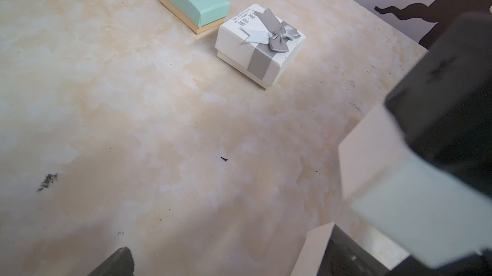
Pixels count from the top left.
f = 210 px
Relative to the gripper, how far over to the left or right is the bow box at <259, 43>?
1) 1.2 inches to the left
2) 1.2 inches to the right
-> 2
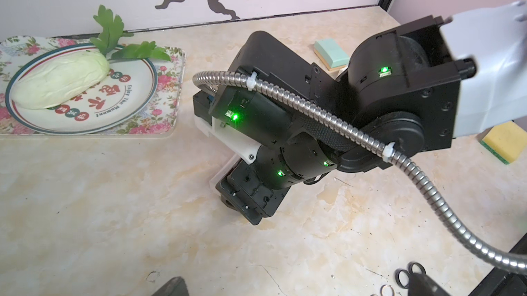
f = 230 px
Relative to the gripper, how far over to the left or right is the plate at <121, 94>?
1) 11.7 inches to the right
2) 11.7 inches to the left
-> 2
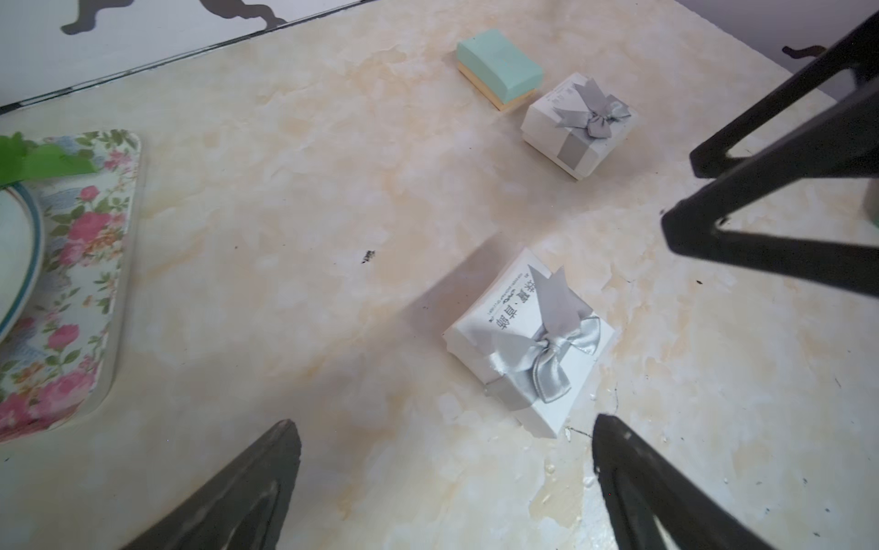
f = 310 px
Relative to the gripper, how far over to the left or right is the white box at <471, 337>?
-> 0.6 inches to the right
